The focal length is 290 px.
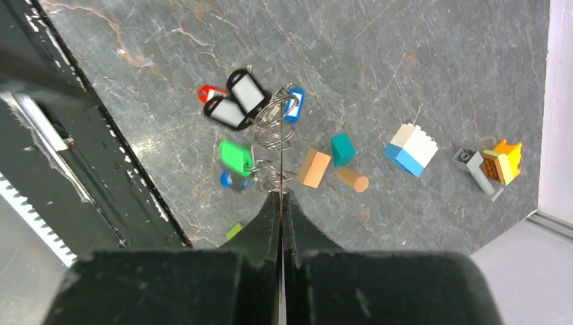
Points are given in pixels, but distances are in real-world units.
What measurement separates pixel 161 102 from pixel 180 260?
0.336 metres

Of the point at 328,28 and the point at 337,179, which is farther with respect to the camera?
the point at 337,179

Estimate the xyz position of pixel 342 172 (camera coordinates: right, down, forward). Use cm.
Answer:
(8.6, 1.3, 43.9)

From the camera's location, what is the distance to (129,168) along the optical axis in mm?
342

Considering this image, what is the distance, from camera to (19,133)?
294mm

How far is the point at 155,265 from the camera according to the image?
3.3cm

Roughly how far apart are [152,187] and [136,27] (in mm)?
181

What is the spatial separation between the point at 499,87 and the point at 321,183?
373mm

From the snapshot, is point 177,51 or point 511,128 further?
point 511,128

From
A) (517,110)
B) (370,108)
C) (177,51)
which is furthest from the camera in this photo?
(517,110)

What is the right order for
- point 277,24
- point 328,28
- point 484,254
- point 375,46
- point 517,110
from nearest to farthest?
1. point 277,24
2. point 328,28
3. point 375,46
4. point 517,110
5. point 484,254

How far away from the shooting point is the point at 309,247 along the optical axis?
0.262 ft

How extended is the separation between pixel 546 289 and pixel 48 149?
0.862 meters

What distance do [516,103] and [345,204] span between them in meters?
0.389

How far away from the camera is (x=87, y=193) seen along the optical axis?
1.095 feet

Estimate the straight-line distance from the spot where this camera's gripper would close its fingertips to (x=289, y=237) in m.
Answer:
0.062

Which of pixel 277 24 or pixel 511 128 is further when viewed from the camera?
pixel 511 128

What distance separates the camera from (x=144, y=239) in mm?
374

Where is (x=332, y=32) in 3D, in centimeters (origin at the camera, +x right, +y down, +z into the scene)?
(6.1, -16.9, 37.7)

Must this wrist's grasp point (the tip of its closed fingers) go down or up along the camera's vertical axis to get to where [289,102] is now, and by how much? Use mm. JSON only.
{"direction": "up", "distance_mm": 96}

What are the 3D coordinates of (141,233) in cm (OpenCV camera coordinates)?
(-18.3, 8.9, 37.1)

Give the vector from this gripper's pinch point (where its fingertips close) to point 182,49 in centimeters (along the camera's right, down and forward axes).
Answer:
(-11.3, -14.4, 17.4)

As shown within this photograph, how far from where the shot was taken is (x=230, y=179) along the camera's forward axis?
0.390 m

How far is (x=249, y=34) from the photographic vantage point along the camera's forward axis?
0.343 metres

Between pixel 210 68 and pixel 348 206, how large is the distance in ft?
0.977

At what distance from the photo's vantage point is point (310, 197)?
17.56 inches

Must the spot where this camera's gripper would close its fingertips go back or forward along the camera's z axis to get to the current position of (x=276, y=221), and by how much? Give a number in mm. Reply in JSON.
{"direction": "back", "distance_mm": 48}
